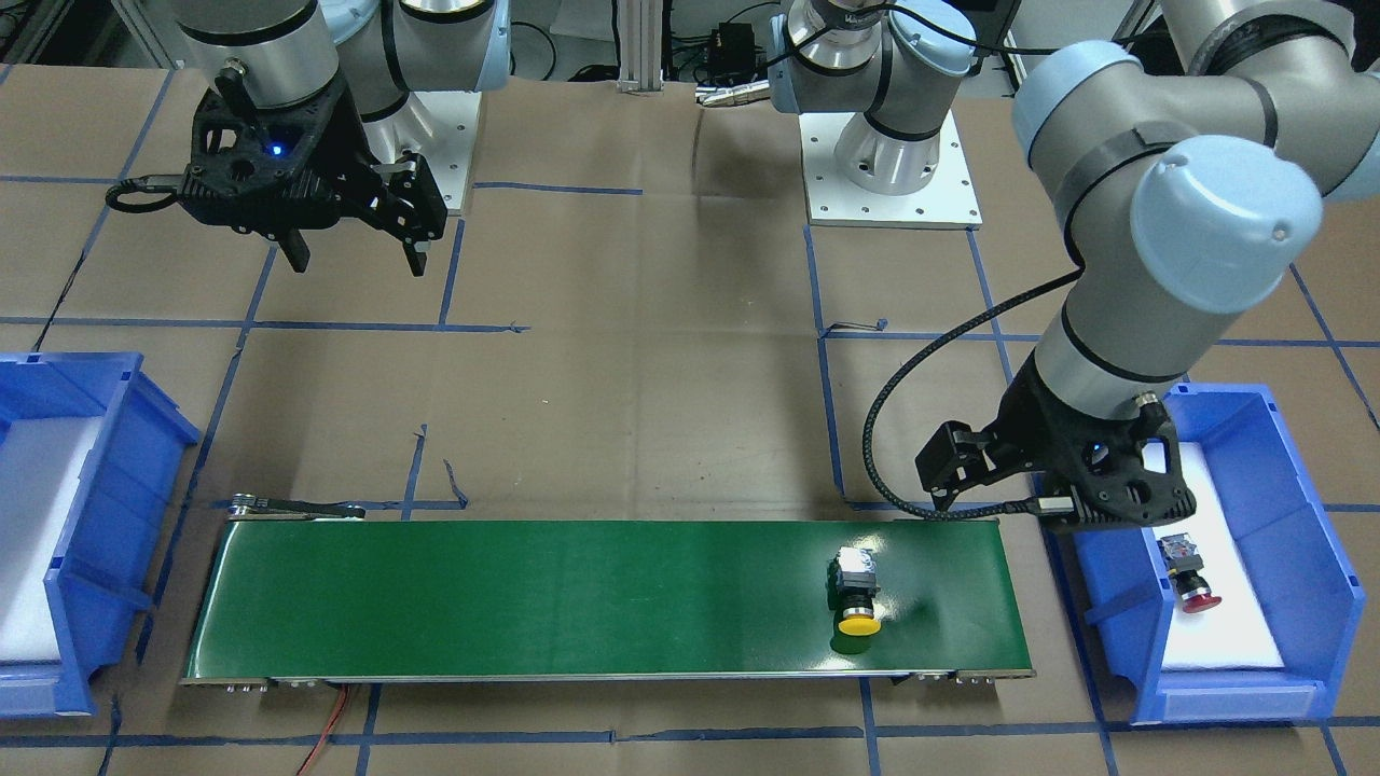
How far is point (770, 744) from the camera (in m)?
0.738
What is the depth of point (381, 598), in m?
0.721
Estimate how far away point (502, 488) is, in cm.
86.0
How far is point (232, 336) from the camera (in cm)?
94.3
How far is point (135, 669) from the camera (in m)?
0.745
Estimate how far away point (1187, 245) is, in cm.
33.9
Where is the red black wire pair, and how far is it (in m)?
(345, 692), 0.735 m
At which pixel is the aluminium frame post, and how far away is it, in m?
(639, 22), 1.087 m
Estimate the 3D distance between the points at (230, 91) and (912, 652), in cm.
69.6
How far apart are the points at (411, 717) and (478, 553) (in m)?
0.169
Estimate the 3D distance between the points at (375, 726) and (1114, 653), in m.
0.748
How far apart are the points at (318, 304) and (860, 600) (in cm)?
75.9
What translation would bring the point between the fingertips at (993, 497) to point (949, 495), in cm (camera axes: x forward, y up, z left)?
-3.6, 0.7, 4.8
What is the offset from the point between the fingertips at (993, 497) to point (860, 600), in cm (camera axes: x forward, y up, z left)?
11.8, -11.6, 8.0
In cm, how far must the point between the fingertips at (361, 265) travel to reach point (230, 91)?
18.6
